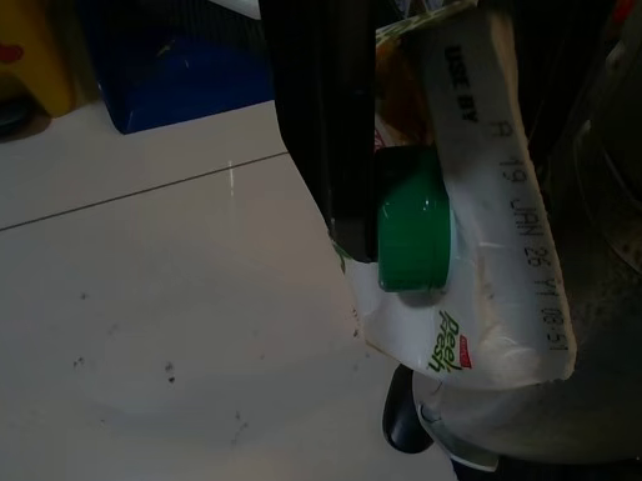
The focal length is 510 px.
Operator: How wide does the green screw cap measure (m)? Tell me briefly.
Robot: Roughly 0.012 m.
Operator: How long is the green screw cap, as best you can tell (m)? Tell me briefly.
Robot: Somewhere around 0.025 m.
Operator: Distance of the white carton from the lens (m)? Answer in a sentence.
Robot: It's about 0.082 m away.
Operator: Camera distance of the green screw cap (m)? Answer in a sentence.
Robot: I'd say 0.084 m.
